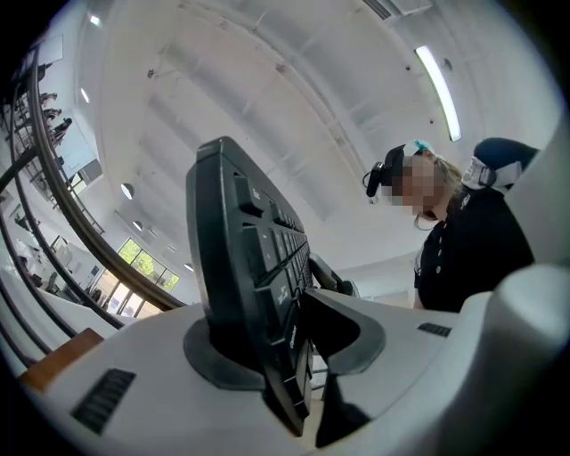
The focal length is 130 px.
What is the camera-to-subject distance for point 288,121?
6.621 feet

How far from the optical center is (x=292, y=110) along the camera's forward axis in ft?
6.095

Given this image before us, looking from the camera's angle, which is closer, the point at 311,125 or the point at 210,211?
the point at 210,211

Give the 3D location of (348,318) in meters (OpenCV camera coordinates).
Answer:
(0.036, 0.052, 0.063)

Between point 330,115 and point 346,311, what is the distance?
8.167ft

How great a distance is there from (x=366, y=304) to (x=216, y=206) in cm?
10.5

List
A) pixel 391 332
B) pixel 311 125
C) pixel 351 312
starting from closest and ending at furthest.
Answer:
pixel 391 332
pixel 351 312
pixel 311 125

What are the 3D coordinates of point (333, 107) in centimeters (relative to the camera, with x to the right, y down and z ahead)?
(73.6, -179.8, 156.4)

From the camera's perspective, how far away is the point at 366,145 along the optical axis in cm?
186.6

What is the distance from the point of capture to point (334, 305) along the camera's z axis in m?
0.077

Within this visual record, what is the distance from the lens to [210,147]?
61mm

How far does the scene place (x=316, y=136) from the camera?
2090 millimetres

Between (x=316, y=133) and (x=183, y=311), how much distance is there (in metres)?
2.671

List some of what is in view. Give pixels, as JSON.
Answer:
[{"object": "person", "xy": [463, 240]}, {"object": "keyboard", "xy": [245, 267]}]

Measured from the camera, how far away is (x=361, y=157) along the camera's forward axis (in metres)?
2.036

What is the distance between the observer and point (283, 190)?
3.132 metres

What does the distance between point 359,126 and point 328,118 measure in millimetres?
513

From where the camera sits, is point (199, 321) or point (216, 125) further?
point (216, 125)
